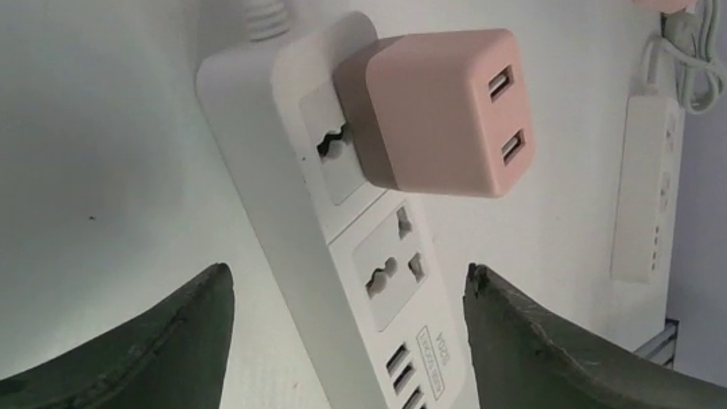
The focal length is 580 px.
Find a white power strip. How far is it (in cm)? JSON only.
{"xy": [341, 229], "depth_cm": 17.1}
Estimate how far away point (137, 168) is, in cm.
15.2
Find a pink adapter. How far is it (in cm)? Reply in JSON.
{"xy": [432, 85], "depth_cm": 14.1}
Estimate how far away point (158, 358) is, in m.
0.091
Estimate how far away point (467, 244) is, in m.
0.294
